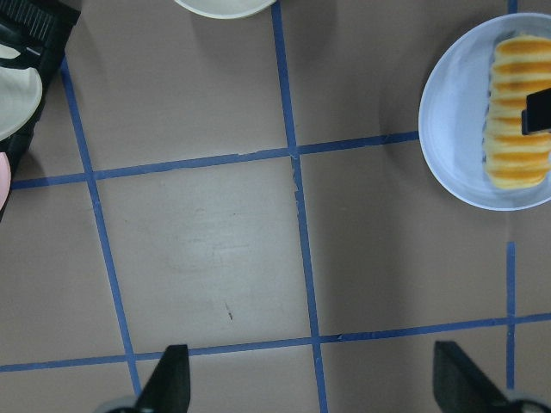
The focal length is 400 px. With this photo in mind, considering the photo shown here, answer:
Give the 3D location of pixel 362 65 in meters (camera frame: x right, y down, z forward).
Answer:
(0.092, -0.154, 0.431)

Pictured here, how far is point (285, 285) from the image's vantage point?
49.1 centimetres

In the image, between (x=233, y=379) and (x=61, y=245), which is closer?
(x=61, y=245)

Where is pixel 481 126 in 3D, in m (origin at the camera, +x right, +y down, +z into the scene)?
(0.225, -0.090, 0.440)

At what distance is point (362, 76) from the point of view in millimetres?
433

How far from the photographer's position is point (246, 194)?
0.467 metres

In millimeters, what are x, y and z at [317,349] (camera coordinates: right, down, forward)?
(50, 181, 509)

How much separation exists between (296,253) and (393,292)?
0.128 metres

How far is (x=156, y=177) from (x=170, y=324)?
0.189 m

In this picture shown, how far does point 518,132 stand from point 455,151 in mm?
65

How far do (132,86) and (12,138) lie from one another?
142mm

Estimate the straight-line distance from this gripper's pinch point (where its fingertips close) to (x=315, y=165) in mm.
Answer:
316

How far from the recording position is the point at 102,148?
0.460m

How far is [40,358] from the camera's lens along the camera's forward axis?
1.722 ft

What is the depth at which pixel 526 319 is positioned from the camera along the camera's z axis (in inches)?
19.33

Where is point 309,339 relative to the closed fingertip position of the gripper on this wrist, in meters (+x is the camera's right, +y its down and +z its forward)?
(0.028, 0.109, 0.346)

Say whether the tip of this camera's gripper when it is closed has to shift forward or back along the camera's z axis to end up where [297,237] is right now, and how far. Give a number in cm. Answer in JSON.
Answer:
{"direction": "forward", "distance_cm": 31.6}

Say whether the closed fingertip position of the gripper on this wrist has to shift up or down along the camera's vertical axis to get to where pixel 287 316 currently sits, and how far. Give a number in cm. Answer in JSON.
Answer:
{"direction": "down", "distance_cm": 7.8}

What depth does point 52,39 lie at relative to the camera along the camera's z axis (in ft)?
1.363

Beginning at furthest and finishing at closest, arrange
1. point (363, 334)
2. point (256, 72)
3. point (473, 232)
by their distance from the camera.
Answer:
point (363, 334) > point (473, 232) > point (256, 72)

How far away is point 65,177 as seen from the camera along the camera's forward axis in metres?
0.469

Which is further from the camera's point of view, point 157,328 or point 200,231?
point 157,328

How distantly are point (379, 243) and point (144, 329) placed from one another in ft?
1.031

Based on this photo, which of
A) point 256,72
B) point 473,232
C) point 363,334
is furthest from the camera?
point 363,334

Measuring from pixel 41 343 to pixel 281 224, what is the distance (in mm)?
353

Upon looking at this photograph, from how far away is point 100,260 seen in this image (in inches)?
19.34

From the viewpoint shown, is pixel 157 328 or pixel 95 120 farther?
pixel 157 328
